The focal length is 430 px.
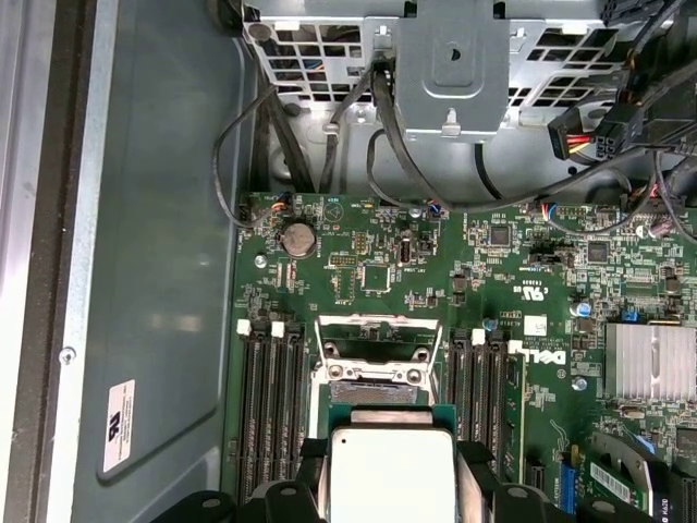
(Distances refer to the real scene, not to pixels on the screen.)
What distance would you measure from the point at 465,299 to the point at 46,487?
214 millimetres

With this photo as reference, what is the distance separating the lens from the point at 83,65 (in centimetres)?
12.7

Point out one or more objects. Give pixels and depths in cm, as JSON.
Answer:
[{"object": "finned heatsink", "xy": [651, 360], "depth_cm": 23.8}, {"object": "cpu cover", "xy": [376, 327], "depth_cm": 26.3}]

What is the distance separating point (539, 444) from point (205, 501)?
216 mm

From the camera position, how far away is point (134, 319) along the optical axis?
165mm

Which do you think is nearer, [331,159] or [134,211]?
[134,211]

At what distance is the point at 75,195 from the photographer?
12.4 centimetres

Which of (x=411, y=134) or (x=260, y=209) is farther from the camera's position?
(x=260, y=209)

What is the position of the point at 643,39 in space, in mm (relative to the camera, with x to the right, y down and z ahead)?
(128, -99, 186)

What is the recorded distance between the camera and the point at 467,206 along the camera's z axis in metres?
0.25

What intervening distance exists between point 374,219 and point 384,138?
0.06 metres

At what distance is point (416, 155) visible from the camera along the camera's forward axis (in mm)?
284

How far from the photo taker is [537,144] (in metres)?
0.28

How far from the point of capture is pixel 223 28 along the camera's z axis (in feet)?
0.77

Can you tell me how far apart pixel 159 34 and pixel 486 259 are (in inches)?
8.03

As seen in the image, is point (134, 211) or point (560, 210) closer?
point (134, 211)

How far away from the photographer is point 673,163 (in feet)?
0.83

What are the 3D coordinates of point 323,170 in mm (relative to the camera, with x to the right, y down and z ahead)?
(-16, -64, 287)
